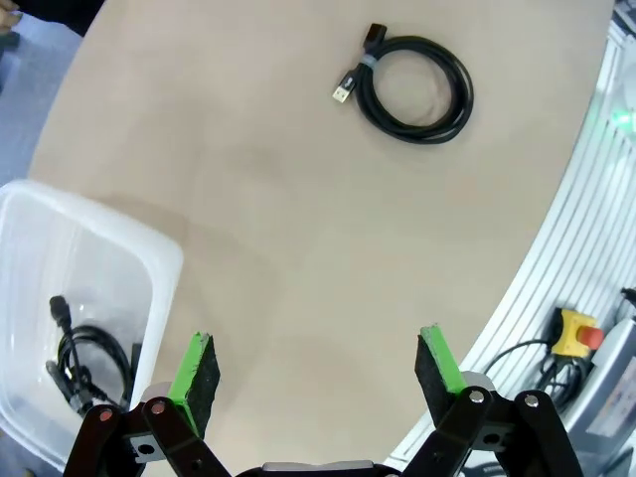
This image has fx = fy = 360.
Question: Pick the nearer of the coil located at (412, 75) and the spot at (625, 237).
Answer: the coil located at (412, 75)

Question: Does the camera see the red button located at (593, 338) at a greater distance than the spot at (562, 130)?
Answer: yes

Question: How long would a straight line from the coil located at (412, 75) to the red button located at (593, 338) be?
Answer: about 20.3 inches

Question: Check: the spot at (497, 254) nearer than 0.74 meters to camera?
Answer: yes

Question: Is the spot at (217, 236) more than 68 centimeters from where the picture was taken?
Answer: no

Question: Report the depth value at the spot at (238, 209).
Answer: about 14.5 inches

